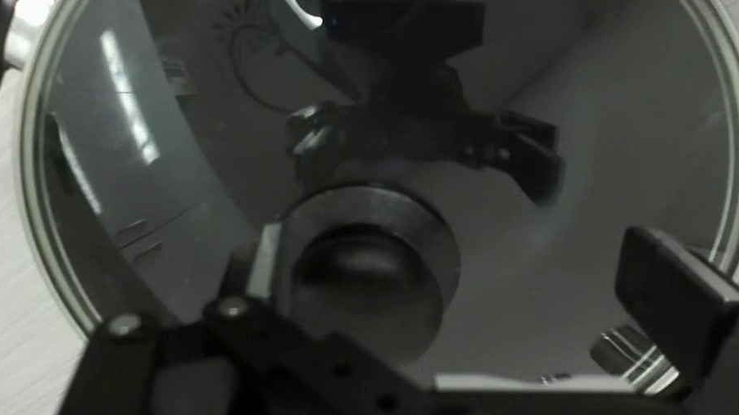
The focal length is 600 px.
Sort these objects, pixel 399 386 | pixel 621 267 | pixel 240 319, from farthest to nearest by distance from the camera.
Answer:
1. pixel 621 267
2. pixel 240 319
3. pixel 399 386

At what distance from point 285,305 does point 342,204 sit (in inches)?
2.18

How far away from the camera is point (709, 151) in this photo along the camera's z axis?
0.653 feet

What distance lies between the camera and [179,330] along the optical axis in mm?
116

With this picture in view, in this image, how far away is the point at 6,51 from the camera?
0.663ft

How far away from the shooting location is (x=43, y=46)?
0.638 feet

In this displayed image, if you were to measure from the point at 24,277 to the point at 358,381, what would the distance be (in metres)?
0.370

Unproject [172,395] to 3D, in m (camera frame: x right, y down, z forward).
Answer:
(-0.036, 0.034, 0.110)

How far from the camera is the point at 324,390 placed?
8.8 centimetres

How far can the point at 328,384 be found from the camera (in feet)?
0.294

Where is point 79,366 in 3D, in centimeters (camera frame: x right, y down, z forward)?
(-4.8, 2.6, 9.8)

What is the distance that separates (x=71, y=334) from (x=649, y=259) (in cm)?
38.1

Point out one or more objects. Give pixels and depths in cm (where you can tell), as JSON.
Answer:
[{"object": "knob", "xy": [366, 284], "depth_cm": 16.9}, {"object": "lid", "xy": [633, 86]}]

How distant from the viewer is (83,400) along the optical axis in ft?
0.296

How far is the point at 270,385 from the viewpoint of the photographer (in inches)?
3.87

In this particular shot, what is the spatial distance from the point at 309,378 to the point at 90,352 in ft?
0.129

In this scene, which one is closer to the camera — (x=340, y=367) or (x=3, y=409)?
(x=340, y=367)

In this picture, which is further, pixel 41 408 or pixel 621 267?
pixel 41 408
